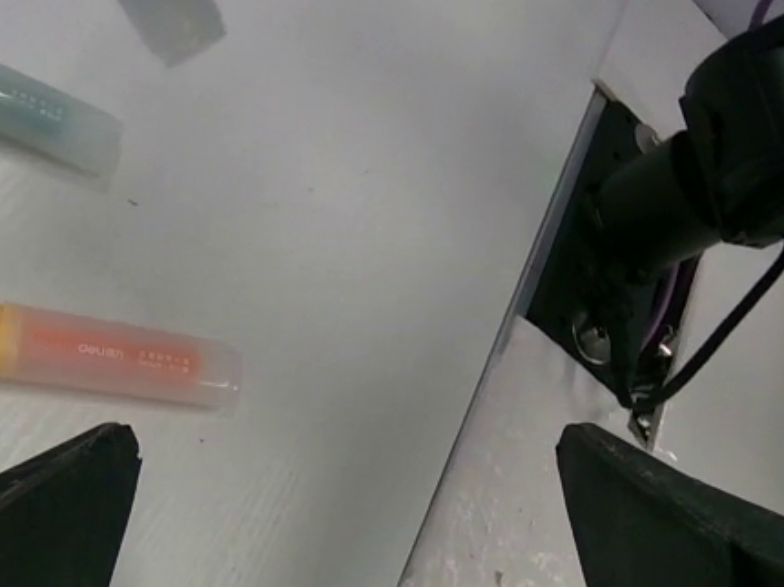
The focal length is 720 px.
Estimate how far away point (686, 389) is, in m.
0.42
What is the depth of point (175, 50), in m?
0.29
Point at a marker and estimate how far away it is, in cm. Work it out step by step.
Position in the image: (22, 343)
Edge pixels: (63, 386), (75, 316)
Size in pixels = √((75 - 63)² + (386 - 316)²) = 71 px
Actual size ≈ 2.3 cm
Distance = focal length · actual size / size in pixels = 720 · 2.3 / 71 = 23.3 cm
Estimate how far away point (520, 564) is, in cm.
30.7
